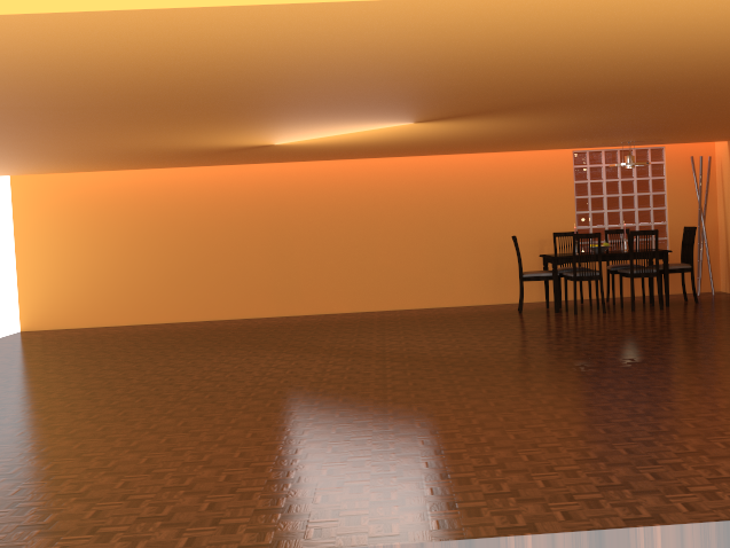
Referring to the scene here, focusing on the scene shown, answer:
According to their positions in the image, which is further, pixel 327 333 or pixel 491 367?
pixel 327 333

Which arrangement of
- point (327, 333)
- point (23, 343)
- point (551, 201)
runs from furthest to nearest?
1. point (551, 201)
2. point (23, 343)
3. point (327, 333)

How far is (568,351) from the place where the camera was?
738 cm

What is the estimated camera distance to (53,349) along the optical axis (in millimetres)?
9676

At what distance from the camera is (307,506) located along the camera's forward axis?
3.76m

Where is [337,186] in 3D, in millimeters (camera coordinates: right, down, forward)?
(-308, -994, 11570)

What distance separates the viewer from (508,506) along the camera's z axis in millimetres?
3573

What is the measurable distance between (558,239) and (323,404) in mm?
5834

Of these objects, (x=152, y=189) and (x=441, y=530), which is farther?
(x=152, y=189)

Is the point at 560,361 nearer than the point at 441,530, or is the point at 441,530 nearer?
the point at 441,530

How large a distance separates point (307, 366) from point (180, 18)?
4.39m

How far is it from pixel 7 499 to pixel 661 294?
25.0ft

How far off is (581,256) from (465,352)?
278cm

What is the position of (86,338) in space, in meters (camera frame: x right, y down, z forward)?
(-2.78, 0.65, 10.46)

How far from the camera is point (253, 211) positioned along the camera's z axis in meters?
11.6

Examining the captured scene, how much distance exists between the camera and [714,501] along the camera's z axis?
3.44m

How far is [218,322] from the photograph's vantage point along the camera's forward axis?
11.4m

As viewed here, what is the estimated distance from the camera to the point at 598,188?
11532 mm

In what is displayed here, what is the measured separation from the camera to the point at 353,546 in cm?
326

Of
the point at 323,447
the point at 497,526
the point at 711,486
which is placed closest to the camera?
the point at 497,526

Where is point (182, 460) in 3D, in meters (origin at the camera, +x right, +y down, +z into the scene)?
(-0.81, 0.84, 4.67)

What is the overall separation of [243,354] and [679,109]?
392cm

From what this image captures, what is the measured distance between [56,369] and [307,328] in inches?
108
